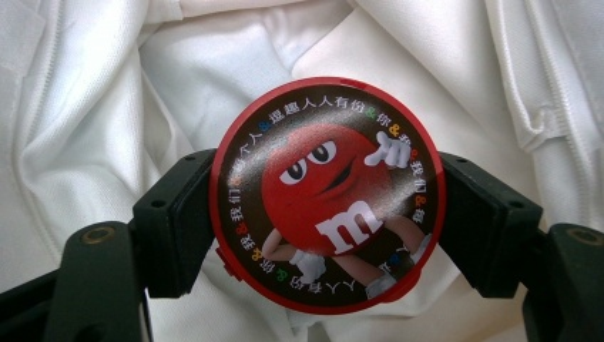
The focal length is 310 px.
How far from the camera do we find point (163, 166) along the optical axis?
15.4 centimetres

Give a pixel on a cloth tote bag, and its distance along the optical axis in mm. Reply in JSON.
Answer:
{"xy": [107, 107], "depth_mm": 135}

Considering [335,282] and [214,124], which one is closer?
[335,282]

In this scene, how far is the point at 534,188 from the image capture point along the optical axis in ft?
0.501

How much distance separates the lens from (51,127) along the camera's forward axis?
0.397 ft

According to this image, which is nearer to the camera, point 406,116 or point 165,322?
point 406,116

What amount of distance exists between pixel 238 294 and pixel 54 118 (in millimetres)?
102

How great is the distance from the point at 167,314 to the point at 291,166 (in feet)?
0.266

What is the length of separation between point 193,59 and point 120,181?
0.270ft

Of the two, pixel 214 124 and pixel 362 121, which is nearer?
pixel 362 121

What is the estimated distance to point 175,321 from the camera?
11.2cm

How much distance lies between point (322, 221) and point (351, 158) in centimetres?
1.6

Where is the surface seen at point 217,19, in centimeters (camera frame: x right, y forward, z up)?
(-4.8, 17.6, 8.7)

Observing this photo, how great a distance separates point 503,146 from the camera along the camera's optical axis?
0.522ft

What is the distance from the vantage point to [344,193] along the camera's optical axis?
7.4 cm

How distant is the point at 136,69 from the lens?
140 millimetres

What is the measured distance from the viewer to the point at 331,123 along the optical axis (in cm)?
7.5

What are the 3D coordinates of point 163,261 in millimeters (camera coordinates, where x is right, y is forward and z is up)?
(-30, 68, -20)
